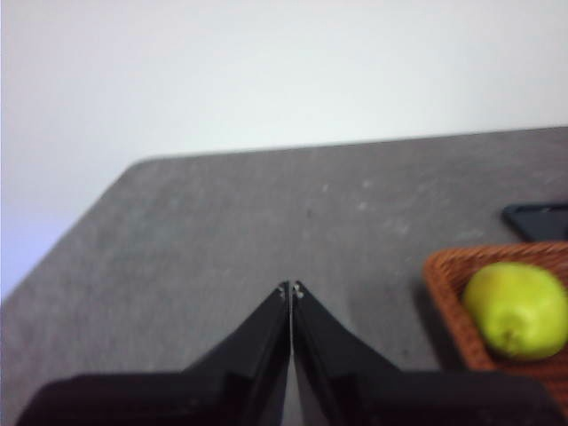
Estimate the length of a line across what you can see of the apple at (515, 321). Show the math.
Physical size ~ 7.2 cm
Edges: (515, 262), (515, 358)
Size in pixels = 358 - 262 = 96 px
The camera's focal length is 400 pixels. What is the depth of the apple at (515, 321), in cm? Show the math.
Depth = focal length * physical size / size in pixels = 400 * 7.2 / 96 = 30.0 cm
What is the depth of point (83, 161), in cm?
79.9
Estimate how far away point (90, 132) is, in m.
0.771
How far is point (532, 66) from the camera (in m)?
0.731
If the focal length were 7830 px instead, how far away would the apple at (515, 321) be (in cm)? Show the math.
Depth = focal length * physical size / size in pixels = 7830 * 7.2 / 96 = 587.2 cm
